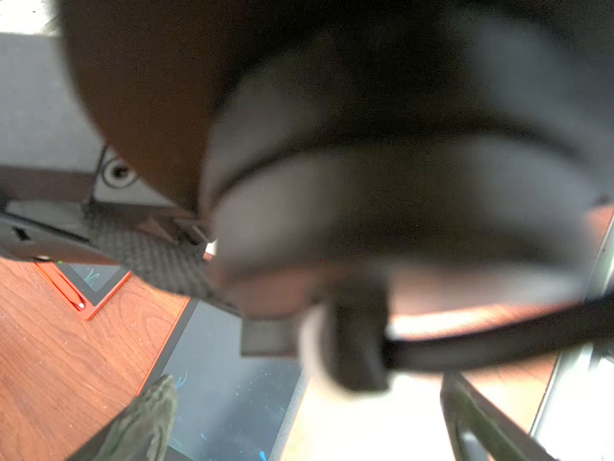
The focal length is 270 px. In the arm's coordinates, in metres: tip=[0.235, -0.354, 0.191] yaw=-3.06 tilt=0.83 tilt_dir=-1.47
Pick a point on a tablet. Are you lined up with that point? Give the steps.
Tablet: at (240, 396)
Spot straight below the gripper: (315, 352)
Offset right in the picture ≈ -0.068 m
Offset up in the picture ≈ -0.035 m
Picture right, in the arm's axes = (cos(yaw), sin(yaw)) = (cos(-3.06), sin(-3.06)) = (-0.997, -0.082)
Picture up, in the arm's axes = (-sin(yaw), cos(yaw)) = (0.082, -0.997)
Move = offset right × picture right + offset up × picture up = -0.068 × (-0.997, -0.082) + (-0.035) × (0.082, -0.997) = (0.065, 0.040) m
Goal = tip + move = (0.235, -0.354) + (0.065, 0.040) = (0.300, -0.314) m
Length of the move = √(0.065² + 0.040²) = 0.076 m
Lined up (within 0.02 m)? 0.076 ≥ 0.02, so no
